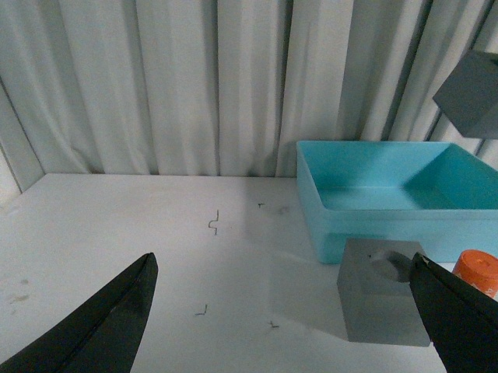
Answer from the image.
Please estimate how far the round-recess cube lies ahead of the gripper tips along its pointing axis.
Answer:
5.4 inches
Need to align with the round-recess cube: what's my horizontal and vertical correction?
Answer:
right: 5.0 inches, then down: 7.1 inches
